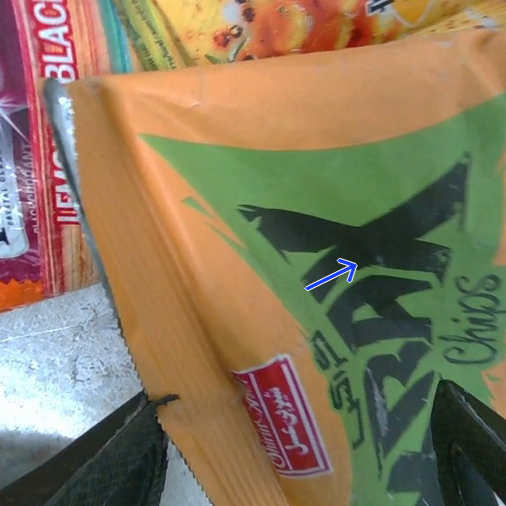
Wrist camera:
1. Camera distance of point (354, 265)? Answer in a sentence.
Its depth is about 93mm.
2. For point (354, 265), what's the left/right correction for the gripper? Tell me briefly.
Roughly 11mm to the right for point (354, 265).
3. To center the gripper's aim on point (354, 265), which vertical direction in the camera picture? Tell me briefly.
Up.
